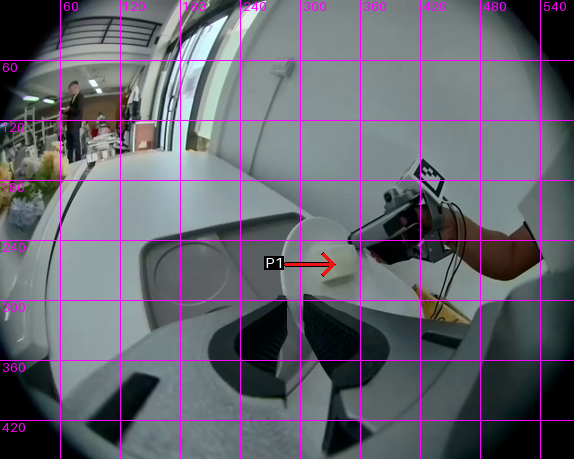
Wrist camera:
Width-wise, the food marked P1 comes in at 3.5 centimeters.
